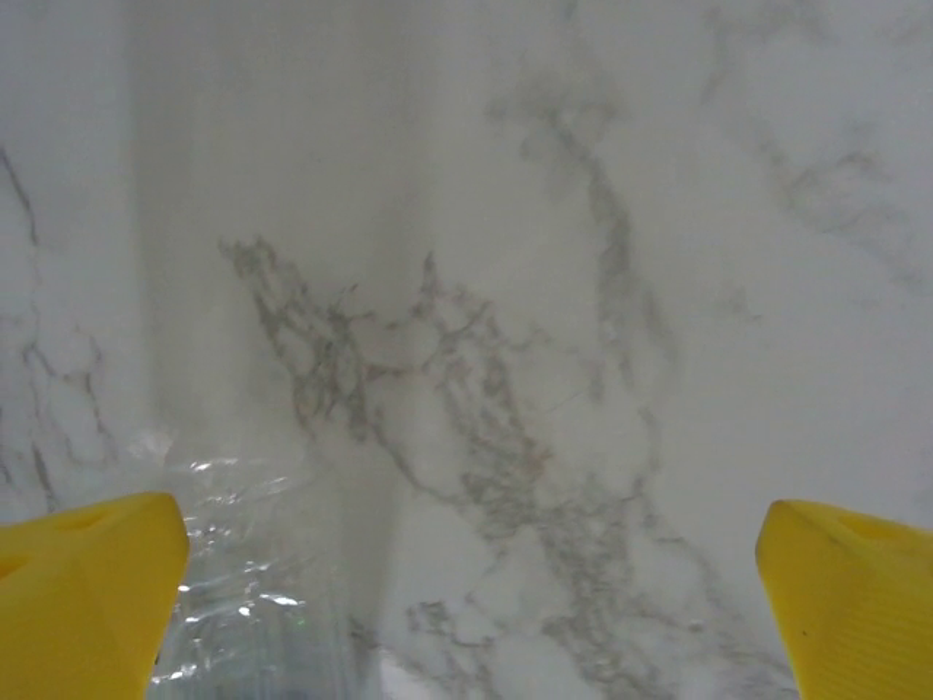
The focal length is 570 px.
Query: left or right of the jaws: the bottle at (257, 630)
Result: left
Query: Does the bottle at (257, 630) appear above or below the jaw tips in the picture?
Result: below
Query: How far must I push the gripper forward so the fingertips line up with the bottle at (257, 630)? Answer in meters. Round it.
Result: 0.03 meters
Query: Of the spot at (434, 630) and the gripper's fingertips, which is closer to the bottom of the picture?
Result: the spot at (434, 630)
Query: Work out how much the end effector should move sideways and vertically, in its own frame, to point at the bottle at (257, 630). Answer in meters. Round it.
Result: left 0.06 meters, down 0.08 meters
